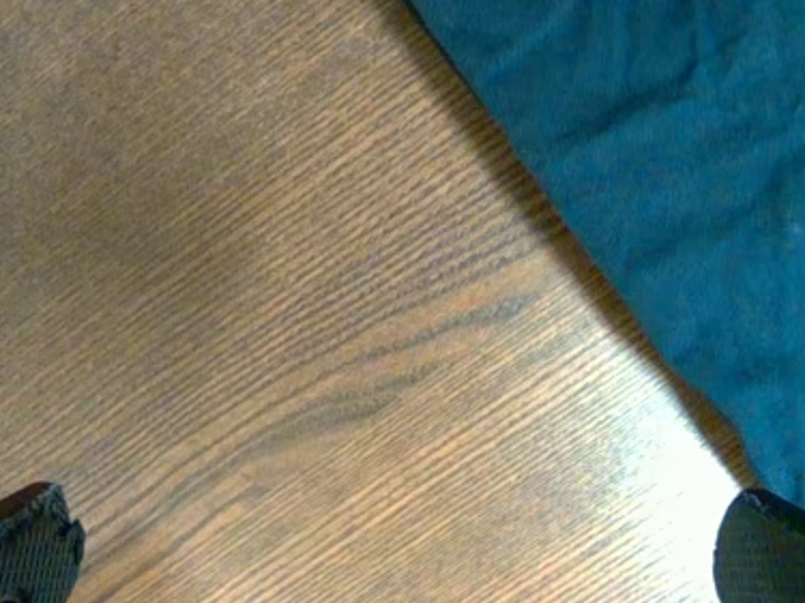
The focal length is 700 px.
**State whether the navy garment at x=771, y=63 appears left or right of the gripper. Tell me briefly.**
Right, I think.

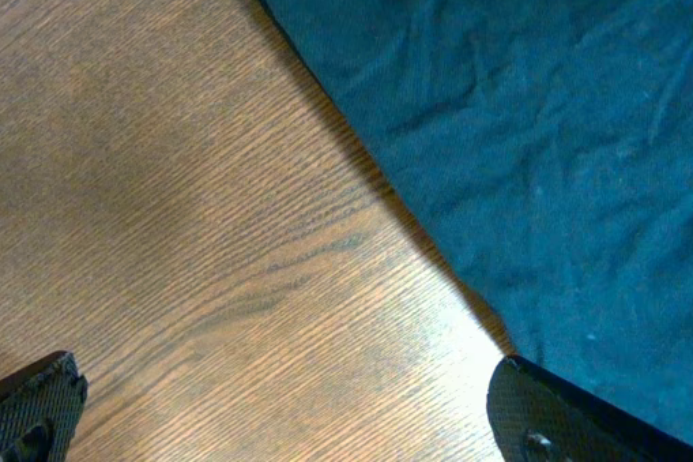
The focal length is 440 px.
**State whether the navy garment at x=523, y=86 appears left or right of the gripper. Tell me briefly.**
Right, I think.

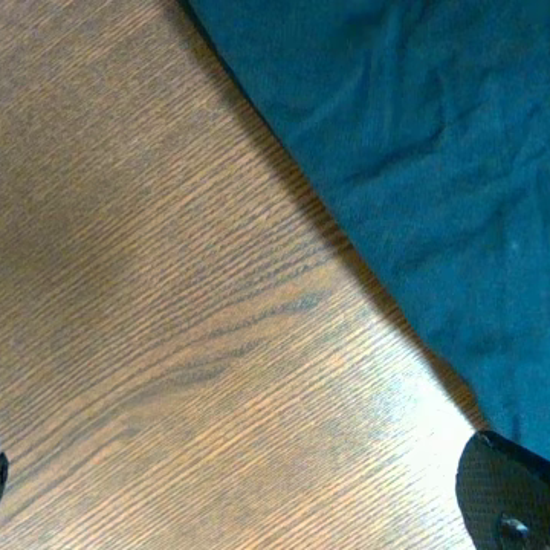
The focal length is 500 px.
**State whether the navy garment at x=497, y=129 appears left or right of the gripper. Tell me briefly.**
Right, I think.

